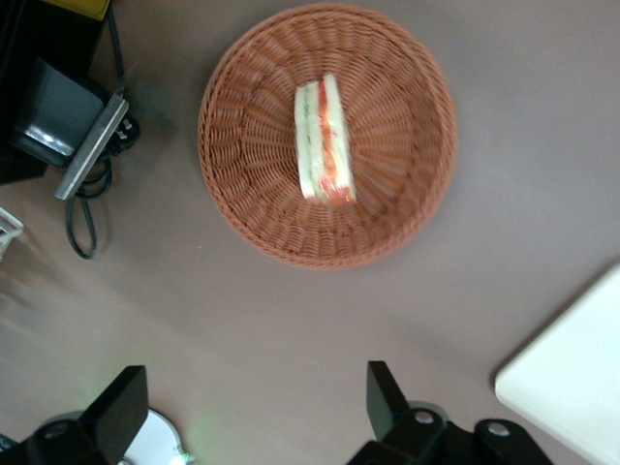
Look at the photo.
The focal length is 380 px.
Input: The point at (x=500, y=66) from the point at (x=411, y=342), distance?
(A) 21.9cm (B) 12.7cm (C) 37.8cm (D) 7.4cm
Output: (C) 37.8cm
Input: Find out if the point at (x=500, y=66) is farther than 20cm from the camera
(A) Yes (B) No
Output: (A) Yes
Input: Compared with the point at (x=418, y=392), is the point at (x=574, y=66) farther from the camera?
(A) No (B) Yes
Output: (A) No
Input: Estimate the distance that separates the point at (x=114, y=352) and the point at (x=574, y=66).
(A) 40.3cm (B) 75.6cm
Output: (B) 75.6cm
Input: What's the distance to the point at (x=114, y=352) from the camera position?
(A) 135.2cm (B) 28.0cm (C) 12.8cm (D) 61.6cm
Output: (D) 61.6cm
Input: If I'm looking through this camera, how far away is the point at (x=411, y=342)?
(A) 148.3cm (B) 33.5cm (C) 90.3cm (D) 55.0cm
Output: (D) 55.0cm
